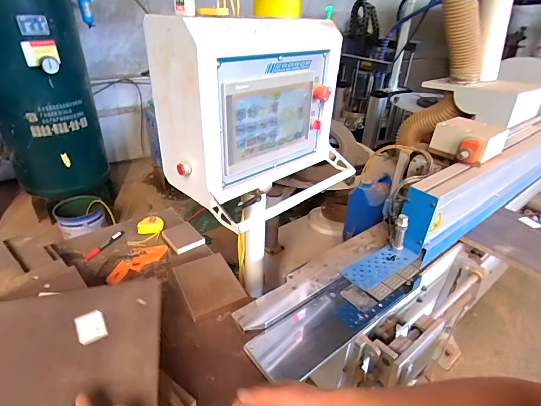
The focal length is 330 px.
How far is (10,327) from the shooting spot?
0.586 meters

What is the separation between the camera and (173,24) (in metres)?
0.547

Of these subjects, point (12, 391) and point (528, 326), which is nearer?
point (12, 391)

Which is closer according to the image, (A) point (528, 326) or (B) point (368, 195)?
(B) point (368, 195)

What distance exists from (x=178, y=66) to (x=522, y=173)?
52.83 inches

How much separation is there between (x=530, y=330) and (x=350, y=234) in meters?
1.323

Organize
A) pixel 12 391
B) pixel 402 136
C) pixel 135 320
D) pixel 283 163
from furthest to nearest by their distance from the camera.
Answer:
pixel 402 136, pixel 283 163, pixel 135 320, pixel 12 391

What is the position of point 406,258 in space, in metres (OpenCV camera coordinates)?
(0.364, 0.147, 0.873)

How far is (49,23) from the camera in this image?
198.7cm

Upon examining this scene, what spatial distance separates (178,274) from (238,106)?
0.493 m

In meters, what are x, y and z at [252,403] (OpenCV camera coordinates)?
(-0.027, 0.289, 0.472)

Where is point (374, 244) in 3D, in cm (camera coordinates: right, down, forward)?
(32.2, 12.9, 101.2)

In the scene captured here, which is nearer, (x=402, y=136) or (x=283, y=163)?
(x=283, y=163)

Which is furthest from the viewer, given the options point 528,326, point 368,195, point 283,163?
point 528,326

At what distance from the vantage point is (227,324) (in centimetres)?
77.4

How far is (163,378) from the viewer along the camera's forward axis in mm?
599

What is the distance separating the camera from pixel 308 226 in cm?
166.5

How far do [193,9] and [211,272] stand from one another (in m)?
0.612

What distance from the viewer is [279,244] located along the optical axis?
58.50 inches

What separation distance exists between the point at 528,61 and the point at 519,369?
1.437 meters

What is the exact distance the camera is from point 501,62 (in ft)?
5.195

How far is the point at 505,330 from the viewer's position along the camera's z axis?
1.827 metres

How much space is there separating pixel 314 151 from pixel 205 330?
53.8 centimetres
